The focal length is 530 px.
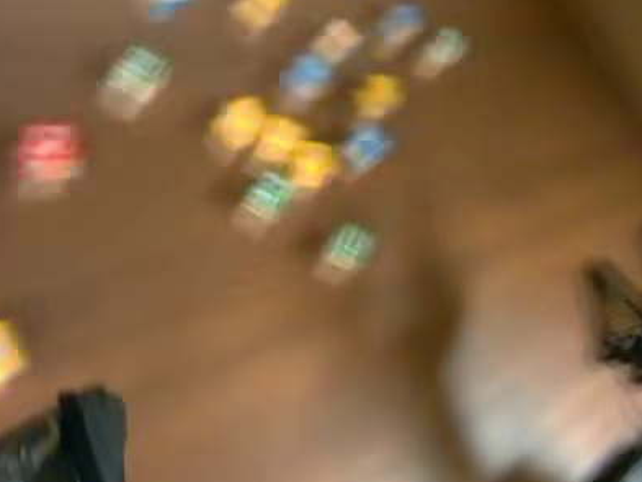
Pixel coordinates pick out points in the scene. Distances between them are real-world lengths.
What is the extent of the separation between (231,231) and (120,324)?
4.76 inches

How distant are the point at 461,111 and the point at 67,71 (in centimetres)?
45.9

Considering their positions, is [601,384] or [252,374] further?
[601,384]

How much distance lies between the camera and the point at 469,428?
0.497 metres

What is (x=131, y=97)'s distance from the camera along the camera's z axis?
503 millimetres

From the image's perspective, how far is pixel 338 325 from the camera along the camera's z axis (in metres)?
0.489

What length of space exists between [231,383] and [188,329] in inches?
2.13

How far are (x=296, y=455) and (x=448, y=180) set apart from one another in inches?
14.10

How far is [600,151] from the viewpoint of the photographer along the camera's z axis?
31.56 inches

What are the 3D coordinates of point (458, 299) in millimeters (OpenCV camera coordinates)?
(148, 63, 558)

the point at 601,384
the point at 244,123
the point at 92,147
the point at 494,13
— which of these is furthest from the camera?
the point at 494,13

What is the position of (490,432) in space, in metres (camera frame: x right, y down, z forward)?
(0.166, 0.186, 0.505)

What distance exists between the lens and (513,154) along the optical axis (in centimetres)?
70.4

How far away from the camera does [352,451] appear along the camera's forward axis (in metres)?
0.445

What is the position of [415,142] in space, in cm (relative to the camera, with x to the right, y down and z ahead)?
(11.6, -11.9, 63.2)

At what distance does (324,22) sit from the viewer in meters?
0.656

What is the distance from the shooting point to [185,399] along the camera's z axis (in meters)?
0.414

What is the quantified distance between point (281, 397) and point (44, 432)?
0.374 metres

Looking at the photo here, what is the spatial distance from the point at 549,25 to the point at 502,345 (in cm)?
65.1

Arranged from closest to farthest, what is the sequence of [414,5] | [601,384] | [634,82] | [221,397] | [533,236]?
[221,397] < [601,384] < [533,236] < [414,5] < [634,82]

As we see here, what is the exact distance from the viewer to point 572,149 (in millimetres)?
769

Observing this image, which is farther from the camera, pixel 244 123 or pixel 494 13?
pixel 494 13

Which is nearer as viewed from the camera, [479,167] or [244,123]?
[244,123]
